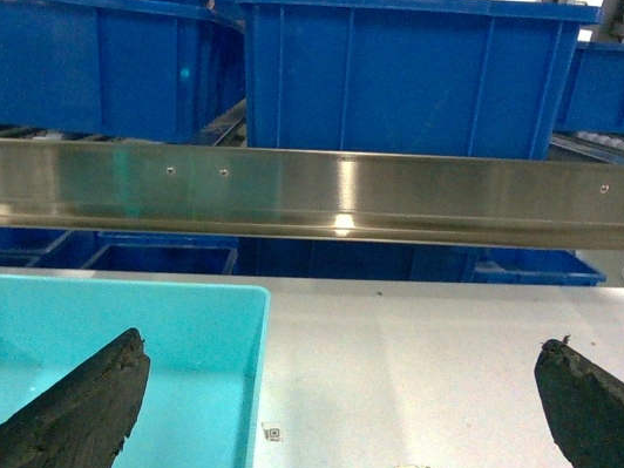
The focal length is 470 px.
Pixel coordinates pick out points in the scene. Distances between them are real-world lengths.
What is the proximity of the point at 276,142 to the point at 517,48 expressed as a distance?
25.9 centimetres

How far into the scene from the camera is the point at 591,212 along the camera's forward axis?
54.2 cm

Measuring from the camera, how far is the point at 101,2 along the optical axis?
548mm

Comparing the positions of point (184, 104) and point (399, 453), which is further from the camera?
point (184, 104)

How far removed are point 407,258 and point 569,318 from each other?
0.379 meters

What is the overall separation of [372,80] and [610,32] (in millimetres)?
718

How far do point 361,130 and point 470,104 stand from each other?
0.115 metres

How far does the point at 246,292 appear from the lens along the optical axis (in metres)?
0.406

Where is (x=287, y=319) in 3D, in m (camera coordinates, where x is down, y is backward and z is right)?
(0.097, -0.531, -0.028)

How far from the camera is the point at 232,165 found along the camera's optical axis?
490 millimetres

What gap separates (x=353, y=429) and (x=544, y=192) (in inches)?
13.02

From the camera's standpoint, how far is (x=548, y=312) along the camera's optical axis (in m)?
0.583

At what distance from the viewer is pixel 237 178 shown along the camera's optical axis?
49.8 centimetres

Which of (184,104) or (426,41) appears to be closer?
(426,41)

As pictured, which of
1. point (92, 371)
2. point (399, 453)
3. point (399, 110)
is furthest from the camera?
point (399, 110)

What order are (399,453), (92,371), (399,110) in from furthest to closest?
(399,110) > (399,453) > (92,371)

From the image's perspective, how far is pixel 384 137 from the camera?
51.2 centimetres

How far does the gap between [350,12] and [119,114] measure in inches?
13.69

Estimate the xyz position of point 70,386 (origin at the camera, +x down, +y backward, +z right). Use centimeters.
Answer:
(2.6, -7.7, -4.1)

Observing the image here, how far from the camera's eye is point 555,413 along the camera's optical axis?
0.312 ft

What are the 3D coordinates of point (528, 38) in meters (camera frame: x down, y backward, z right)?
(-0.191, -0.464, 0.210)

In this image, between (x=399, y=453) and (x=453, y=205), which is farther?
(x=453, y=205)

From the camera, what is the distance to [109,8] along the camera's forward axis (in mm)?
560
